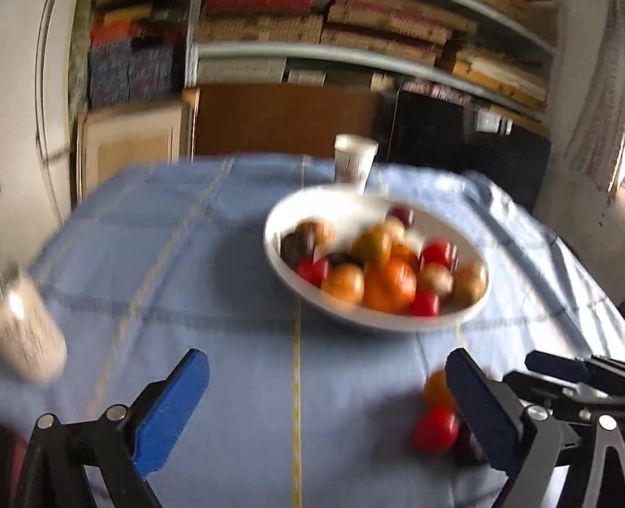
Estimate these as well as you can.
How far from the camera would you say the white paper cup at x=355, y=158 is? (in m)
Around 0.455 m
How far away does the pale blue tablecloth at x=217, y=291 sit from the point where this was shot? (in m)
Around 0.274 m
Which of these is closer to the viewer: the white bowl at x=284, y=270 or the spot at pixel x=115, y=141?
The white bowl at x=284, y=270
I want to know how far the spot at pixel x=260, y=448 is from the camera. (in m)
Around 0.158 m
I need to know which is nearer the camera, the spot at pixel x=239, y=143 or the spot at pixel x=275, y=183.
The spot at pixel x=275, y=183
Would the spot at pixel x=550, y=169 be more than 2 m from the camera in this shot? (yes/no)
No
